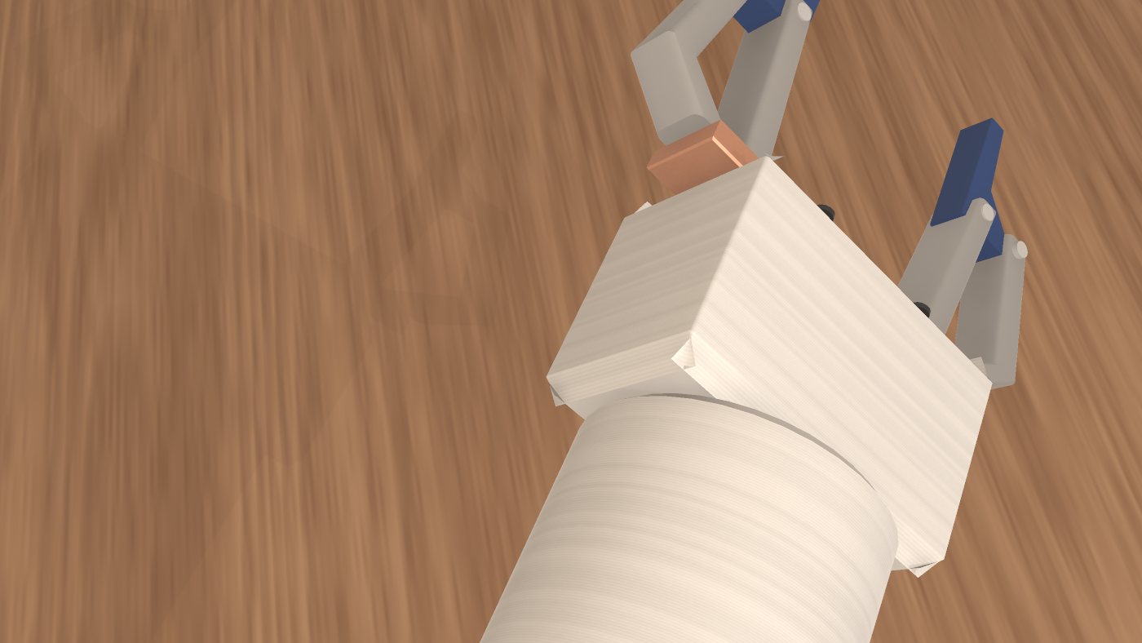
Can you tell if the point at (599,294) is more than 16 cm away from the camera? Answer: Yes
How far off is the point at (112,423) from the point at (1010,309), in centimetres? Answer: They're about 34.9 cm apart.
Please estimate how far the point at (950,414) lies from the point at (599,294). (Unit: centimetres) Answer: Estimated: 8.0 cm.
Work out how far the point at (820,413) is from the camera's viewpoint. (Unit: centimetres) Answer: It's 26.7 cm away.
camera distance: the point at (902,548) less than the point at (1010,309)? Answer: Yes
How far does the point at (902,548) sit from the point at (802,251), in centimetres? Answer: approx 6.4 cm
